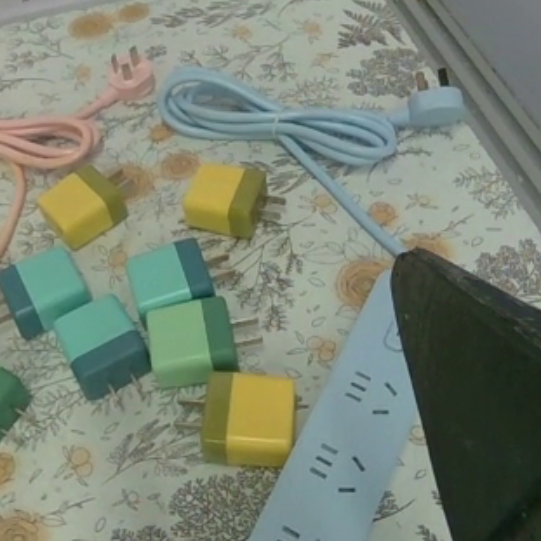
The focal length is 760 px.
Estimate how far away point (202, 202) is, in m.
0.47
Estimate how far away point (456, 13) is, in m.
0.66
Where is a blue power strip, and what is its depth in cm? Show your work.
Location: (345, 446)
Endpoints: (305, 424), (398, 469)
Size in the image = sqrt((398 - 305)^2 + (469 - 424)^2) = 103 px
Physical size: about 4.5 cm
Depth = focal length * physical size / size in the image = 760 * 4.5 / 103 = 33.2 cm
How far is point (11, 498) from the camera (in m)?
0.38
